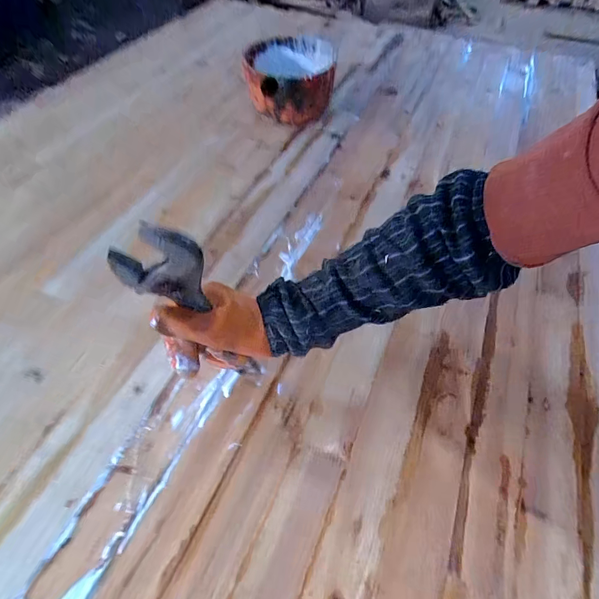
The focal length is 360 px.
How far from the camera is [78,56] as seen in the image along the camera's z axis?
180.5 centimetres

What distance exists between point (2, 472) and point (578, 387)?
2.233ft

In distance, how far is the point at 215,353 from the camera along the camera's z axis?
32.4cm

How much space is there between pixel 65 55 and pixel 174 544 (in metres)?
2.285

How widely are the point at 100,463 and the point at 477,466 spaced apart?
1.344 ft

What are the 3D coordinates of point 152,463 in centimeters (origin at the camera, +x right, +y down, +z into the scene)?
(-16.0, 17.8, 39.1)

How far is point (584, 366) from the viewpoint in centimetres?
47.0

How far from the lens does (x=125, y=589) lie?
0.329 metres

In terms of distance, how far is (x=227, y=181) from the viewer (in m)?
0.651

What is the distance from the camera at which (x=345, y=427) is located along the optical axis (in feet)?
1.370

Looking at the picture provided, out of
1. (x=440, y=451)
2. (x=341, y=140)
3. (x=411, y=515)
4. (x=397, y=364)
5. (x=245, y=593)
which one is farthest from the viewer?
(x=341, y=140)

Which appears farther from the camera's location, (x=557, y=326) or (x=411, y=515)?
(x=557, y=326)

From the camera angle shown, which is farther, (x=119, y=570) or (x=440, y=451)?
(x=440, y=451)

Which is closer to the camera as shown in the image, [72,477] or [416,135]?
[72,477]

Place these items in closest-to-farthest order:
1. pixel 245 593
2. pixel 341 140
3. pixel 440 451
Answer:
1. pixel 245 593
2. pixel 440 451
3. pixel 341 140

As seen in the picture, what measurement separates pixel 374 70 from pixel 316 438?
882 mm

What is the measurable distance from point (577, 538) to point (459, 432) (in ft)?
0.441

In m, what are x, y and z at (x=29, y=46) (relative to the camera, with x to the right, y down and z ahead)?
(-1.325, -1.243, 1.760)

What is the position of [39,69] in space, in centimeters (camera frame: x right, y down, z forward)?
(-134.7, -118.9, 185.8)

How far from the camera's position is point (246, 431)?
1.369ft

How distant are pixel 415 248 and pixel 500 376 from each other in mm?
252

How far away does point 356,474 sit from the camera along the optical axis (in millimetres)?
385

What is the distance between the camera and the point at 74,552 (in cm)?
34.5
